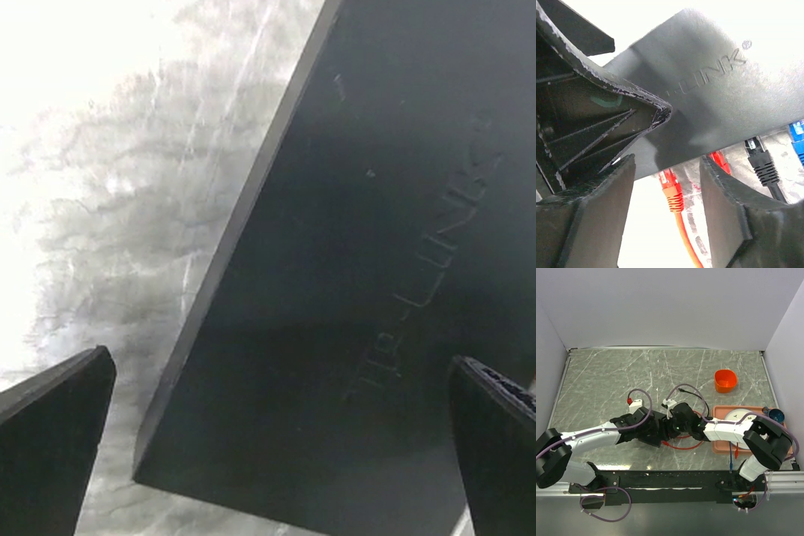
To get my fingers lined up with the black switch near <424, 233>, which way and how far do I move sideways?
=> 3.8 cm to the right.
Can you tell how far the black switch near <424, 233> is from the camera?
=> 15.5 cm.
